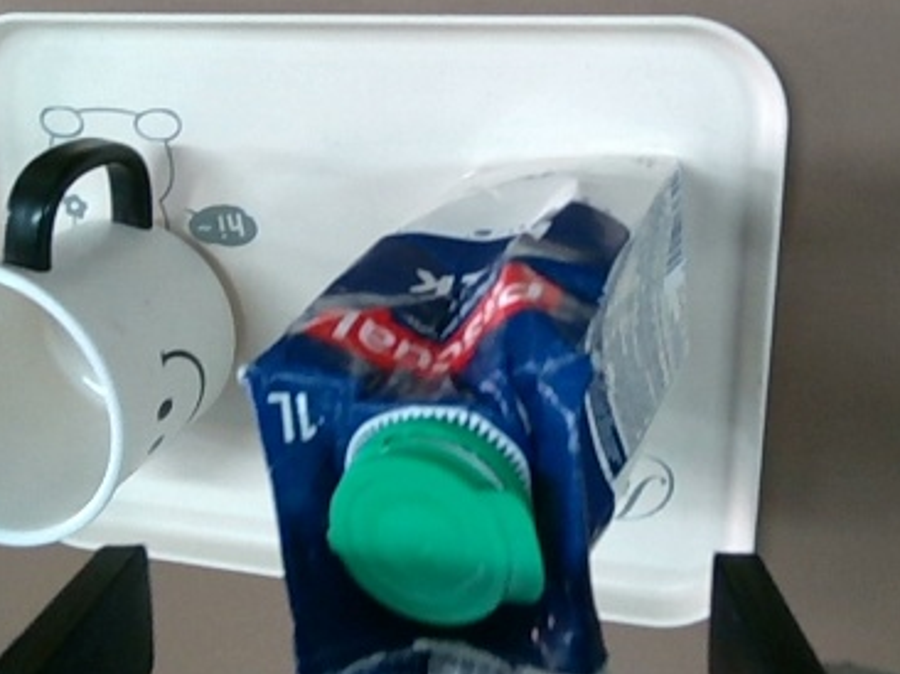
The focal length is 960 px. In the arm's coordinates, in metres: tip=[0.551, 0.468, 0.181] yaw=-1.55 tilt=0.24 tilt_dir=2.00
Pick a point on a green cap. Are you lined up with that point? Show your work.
Green cap: at (429, 515)
Where the gripper would land: (440, 576)
Offset right in the image: about 0.004 m
Offset up in the image: about 0.023 m
Image right, in the arm's axes = (cos(yaw), sin(yaw)) = (cos(-1.55), sin(-1.55)) = (0.021, -1.000)
Image up, in the arm's axes = (-sin(yaw), cos(yaw)) = (1.000, 0.021)
Move = offset right * image right + offset up * image up = 0.004 * (0.021, -1.000) + 0.023 * (1.000, 0.021) = (0.023, -0.004) m
Target = tip + move = (0.551, 0.468) + (0.023, -0.004) = (0.574, 0.464) m
Length of the move = sqrt(0.023^2 + (-0.004)^2) = 0.023 m
Lined up (within 0.02 m)? 0.023 >= 0.02, so no
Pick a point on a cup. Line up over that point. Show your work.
Cup: at (23, 380)
Where the gripper would land: (440, 576)
Offset right in the image: about -0.204 m
Offset up in the image: about -0.033 m, ignoring height (the point only appears above the landing spot because of the viewpoint)
Image right, in the arm's axes = (cos(yaw), sin(yaw)) = (cos(-1.55), sin(-1.55)) = (0.021, -1.000)
Image up, in the arm's axes = (-sin(yaw), cos(yaw)) = (1.000, 0.021)
Move = offset right * image right + offset up * image up = -0.204 * (0.021, -1.000) + (-0.033) * (1.000, 0.021) = (-0.037, 0.203) m
Target = tip + move = (0.551, 0.468) + (-0.037, 0.203) = (0.514, 0.671) m
Length of the move = sqrt((-0.037)^2 + 0.203^2) = 0.206 m
Already lined up (within 0.02 m)? 0.206 >= 0.02, so no
